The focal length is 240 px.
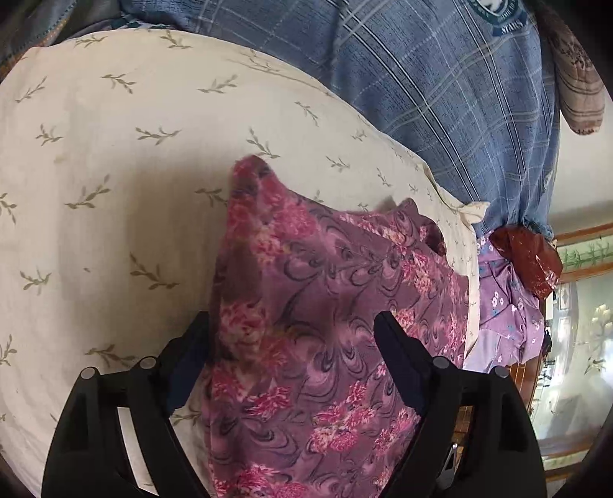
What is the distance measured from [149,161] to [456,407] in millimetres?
165

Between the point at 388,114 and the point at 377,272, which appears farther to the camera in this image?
the point at 388,114

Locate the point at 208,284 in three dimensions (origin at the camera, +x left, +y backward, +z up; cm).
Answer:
(4.6, -11.5, -1.7)

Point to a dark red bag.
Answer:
[525,257]

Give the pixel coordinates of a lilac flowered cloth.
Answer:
(506,318)

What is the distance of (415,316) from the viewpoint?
186 millimetres

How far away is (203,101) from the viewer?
0.120 m

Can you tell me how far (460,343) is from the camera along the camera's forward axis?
28.7cm

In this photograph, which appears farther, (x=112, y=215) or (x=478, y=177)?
(x=478, y=177)

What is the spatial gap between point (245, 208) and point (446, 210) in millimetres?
465

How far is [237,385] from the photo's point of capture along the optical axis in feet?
0.316

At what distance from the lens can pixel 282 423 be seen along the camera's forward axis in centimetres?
10.3

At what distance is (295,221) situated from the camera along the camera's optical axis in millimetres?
123

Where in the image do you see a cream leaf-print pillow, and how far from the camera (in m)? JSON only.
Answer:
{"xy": [115, 161], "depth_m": 0.089}

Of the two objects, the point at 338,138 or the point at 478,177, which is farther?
the point at 478,177

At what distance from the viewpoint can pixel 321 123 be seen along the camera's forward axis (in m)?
0.185

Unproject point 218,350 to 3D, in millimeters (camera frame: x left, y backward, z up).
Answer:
(36, -98, -46)

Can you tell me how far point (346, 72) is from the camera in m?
0.234

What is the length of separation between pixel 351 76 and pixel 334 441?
378 mm

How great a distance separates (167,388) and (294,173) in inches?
5.74
